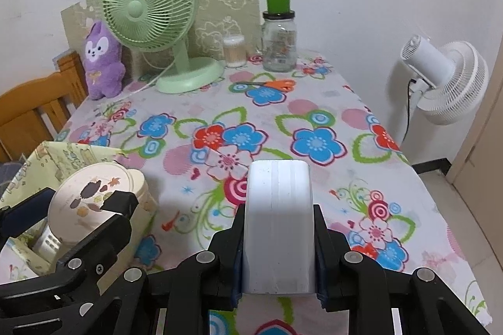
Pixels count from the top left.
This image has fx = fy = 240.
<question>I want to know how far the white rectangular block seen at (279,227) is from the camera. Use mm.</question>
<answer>87 mm</answer>
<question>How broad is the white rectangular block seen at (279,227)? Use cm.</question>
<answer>2.7 cm</answer>
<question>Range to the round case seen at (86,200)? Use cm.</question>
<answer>11.7 cm</answer>
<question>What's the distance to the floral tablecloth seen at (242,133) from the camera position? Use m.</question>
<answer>0.372 m</answer>
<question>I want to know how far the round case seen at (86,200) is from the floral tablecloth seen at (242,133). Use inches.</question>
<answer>10.7 in</answer>
